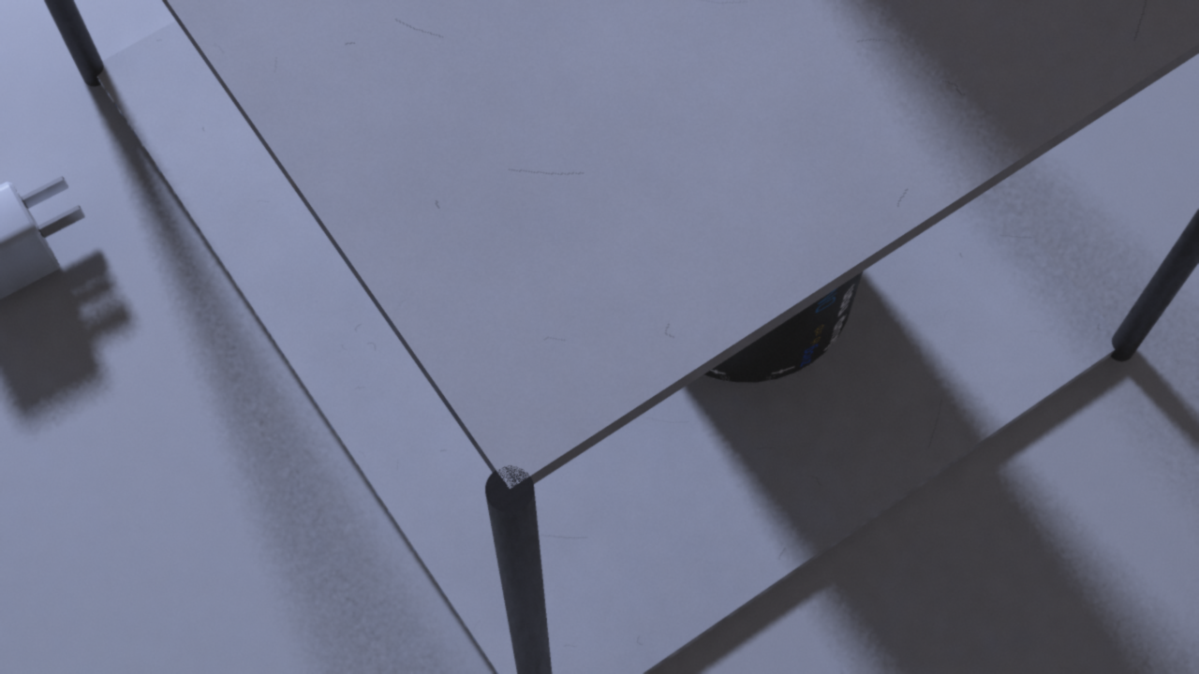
For the surface at x=516, y=637 and the surface at x=37, y=33, whose distance to the camera is larger?
Answer: The surface at x=37, y=33.
Range to the surface at x=908, y=315?
Answer: 62 cm.
How far away does the surface at x=740, y=611 sit from the point where this was shot?
Answer: 58 cm.
depth of the plug near x=27, y=238
Answer: 60 cm.
i need the depth for the surface at x=374, y=457
Answer: 60 cm.
